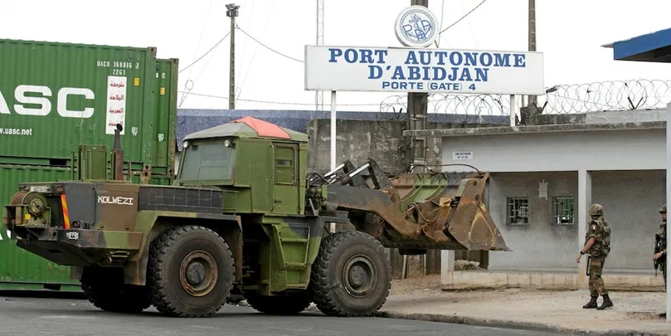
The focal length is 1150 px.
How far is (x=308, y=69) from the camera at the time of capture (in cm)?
2344

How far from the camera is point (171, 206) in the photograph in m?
15.3

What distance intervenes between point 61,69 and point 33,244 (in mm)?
6109

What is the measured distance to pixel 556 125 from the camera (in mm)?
20547

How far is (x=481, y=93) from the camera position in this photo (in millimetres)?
24406

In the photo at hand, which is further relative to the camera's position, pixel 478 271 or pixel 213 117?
pixel 213 117

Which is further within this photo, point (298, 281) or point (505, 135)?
point (505, 135)

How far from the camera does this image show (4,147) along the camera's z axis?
1988 cm

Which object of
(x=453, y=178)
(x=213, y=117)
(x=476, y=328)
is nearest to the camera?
(x=476, y=328)

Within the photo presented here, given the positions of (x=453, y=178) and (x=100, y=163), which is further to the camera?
(x=453, y=178)

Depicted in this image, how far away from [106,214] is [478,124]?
13.8 m

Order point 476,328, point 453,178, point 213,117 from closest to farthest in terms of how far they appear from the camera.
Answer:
point 476,328
point 453,178
point 213,117

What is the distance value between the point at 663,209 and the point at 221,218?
604 cm

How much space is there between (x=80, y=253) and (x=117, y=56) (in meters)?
6.62

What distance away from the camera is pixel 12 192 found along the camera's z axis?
19672 millimetres

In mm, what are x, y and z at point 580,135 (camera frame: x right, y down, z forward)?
(4382, -579, 20562)

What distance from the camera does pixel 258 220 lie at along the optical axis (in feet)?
53.2

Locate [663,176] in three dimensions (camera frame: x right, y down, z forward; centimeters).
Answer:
(602, 15, 2105)

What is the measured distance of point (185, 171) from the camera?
16797mm

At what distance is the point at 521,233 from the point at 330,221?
7.42 m

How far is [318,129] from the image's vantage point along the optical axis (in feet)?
85.0

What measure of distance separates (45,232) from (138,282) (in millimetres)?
1328

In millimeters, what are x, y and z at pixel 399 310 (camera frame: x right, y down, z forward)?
(982, 2194, 17656)
